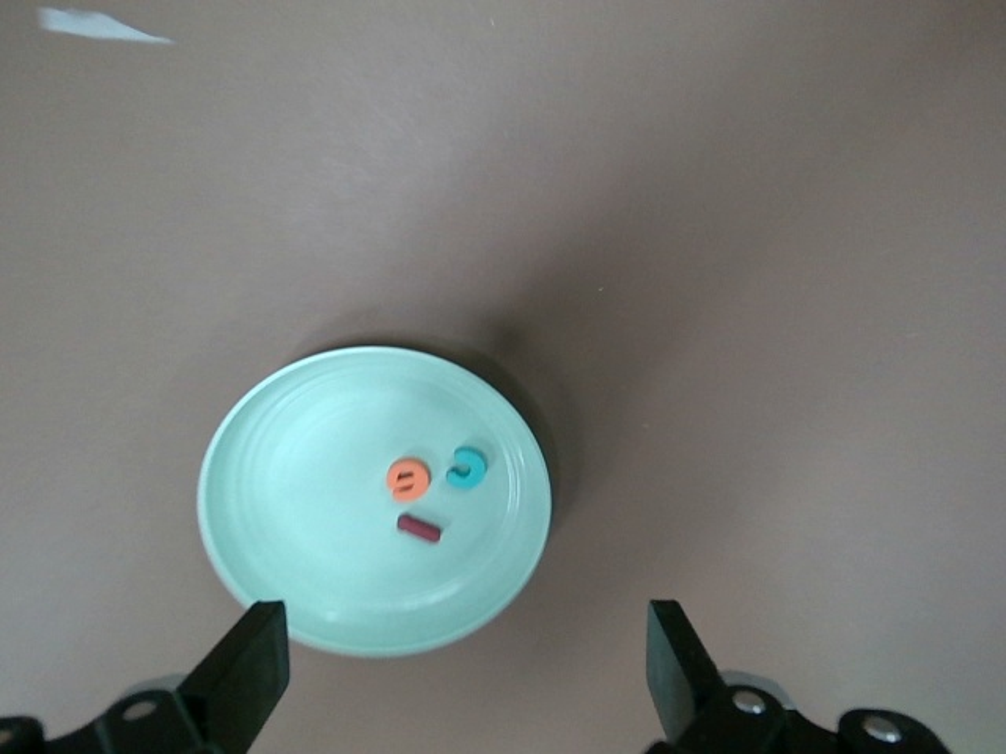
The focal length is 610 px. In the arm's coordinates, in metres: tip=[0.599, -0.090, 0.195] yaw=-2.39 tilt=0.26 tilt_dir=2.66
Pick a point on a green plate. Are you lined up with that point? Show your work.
Green plate: pixel (299, 456)
Spot straight below the gripper: (459, 388)
Offset right in the image ~ -0.094 m
Offset up in the image ~ -0.041 m
Image right, in the arm's axes = (cos(yaw), sin(yaw)) = (cos(-2.39), sin(-2.39)) = (-0.731, -0.683)
Image up, in the arm's axes = (-sin(yaw), cos(yaw)) = (0.683, -0.731)
Move = offset right * image right + offset up * image up = -0.094 * (-0.731, -0.683) + (-0.041) * (0.683, -0.731) = (0.041, 0.094) m
Goal = tip + move = (0.599, -0.090) + (0.041, 0.094) = (0.640, 0.004) m
Length of the move = sqrt(0.041**2 + 0.094**2) = 0.103 m
Lined up (within 0.02 m)? 0.103 >= 0.02, so no
